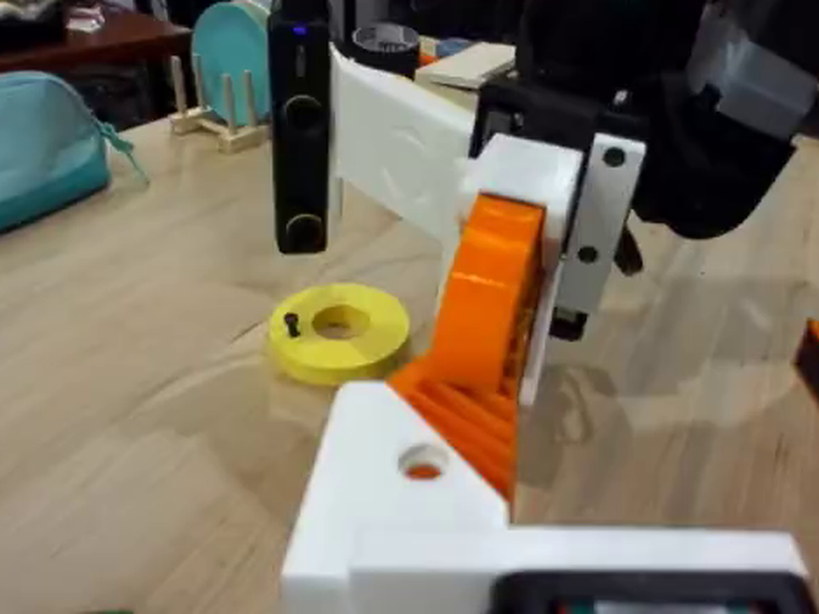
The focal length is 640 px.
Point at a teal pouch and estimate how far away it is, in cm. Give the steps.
Position in the image: (30, 140)
Opposite edges: (41, 74), (41, 213)
Size in the image = 213 − 74 = 139 px
Physical size ≈ 10.7 cm
Distance from the camera = focal length × physical size ÷ size in the image = 640 × 10.7 ÷ 139 = 49.3 cm
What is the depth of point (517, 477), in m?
0.351
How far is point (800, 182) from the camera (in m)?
0.740
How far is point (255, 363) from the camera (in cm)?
39.8
